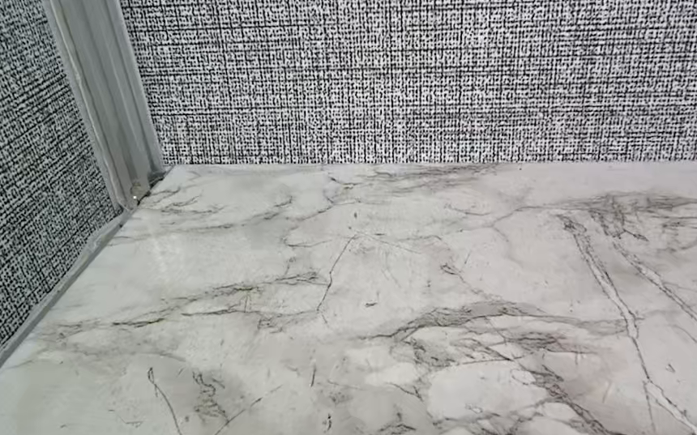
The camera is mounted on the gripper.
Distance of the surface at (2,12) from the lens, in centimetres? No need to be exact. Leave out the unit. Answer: 42
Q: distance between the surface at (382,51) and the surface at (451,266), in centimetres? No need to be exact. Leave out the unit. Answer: 22
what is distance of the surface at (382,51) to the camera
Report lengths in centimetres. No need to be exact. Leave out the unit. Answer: 49
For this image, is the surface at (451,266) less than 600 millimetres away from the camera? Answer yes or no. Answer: yes
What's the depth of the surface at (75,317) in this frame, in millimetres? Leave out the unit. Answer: 341
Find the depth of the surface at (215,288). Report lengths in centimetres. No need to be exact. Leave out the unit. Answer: 35
